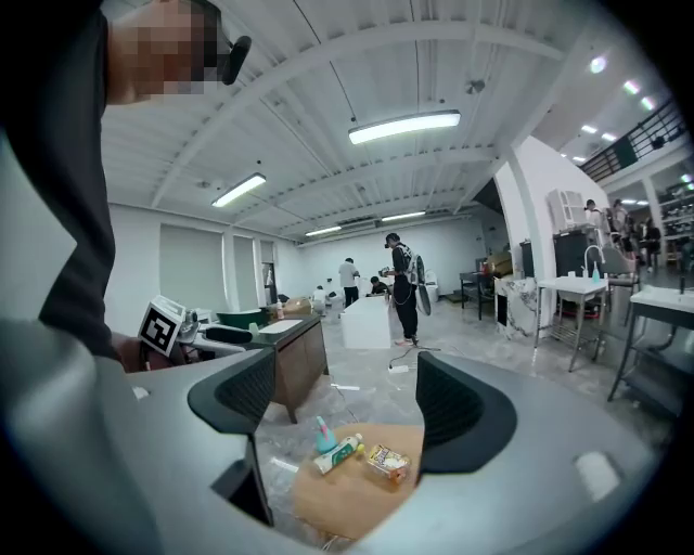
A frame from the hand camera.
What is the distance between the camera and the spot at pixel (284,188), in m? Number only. 2.78
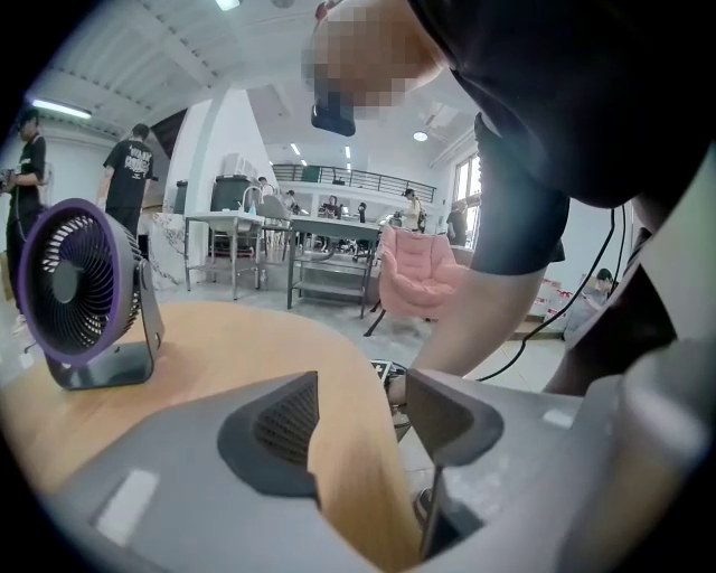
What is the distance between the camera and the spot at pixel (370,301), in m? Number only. 1.65
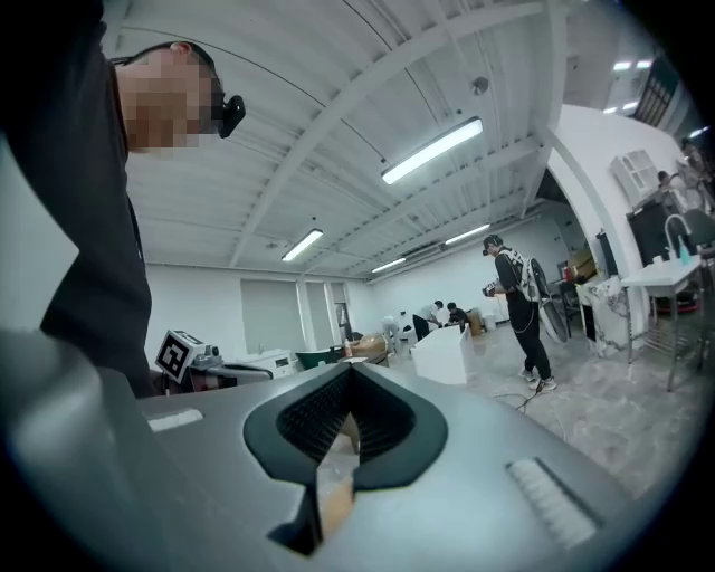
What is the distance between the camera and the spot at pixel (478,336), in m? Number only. 3.47
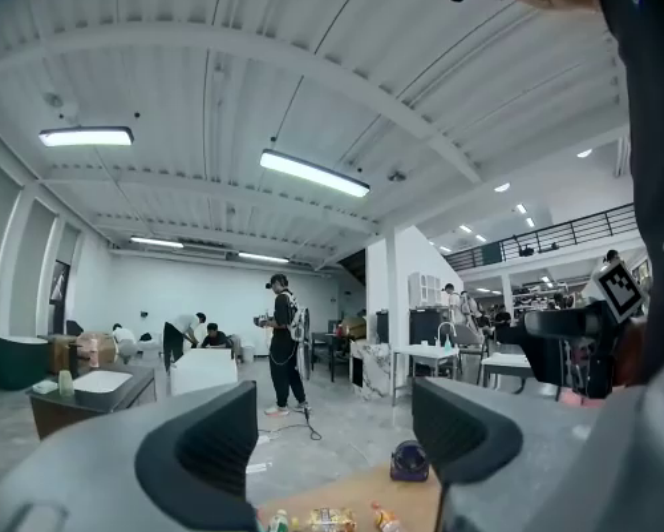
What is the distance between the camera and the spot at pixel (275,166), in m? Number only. 1.78
